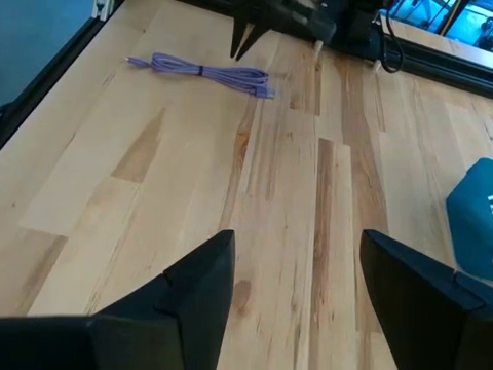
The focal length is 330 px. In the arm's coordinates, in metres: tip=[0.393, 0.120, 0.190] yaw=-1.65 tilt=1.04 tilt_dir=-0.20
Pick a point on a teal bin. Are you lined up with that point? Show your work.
Teal bin: pixel (492, 179)
Spot straight below the gripper: (234, 361)
Gap right in the picture ~ 0.270 m
Gap up in the picture ~ 0.186 m
Picture right, in the arm's axes = (cos(yaw), sin(yaw)) = (cos(-1.65), sin(-1.65)) = (-0.079, -0.997)
Picture up, in the arm's axes = (-sin(yaw), cos(yaw)) = (0.997, -0.079)
Move = gap right * picture right + gap up * picture up = 0.270 * (-0.079, -0.997) + 0.186 * (0.997, -0.079) = (0.164, -0.284) m
New position = tip + move = (0.393, 0.120) + (0.164, -0.284) = (0.557, -0.164) m
Distance to move = sqrt(0.164**2 + (-0.284)**2) = 0.328 m
Lined up (within 0.02 m)? 0.328 >= 0.02, so no
